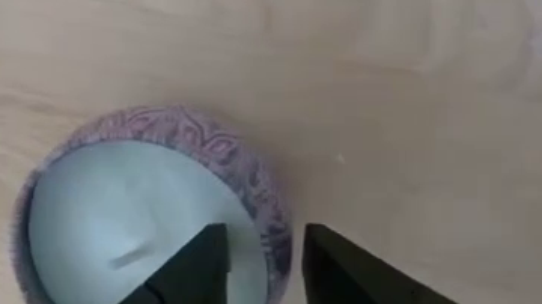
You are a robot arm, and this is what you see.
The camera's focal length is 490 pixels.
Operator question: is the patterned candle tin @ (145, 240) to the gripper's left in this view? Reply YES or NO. YES
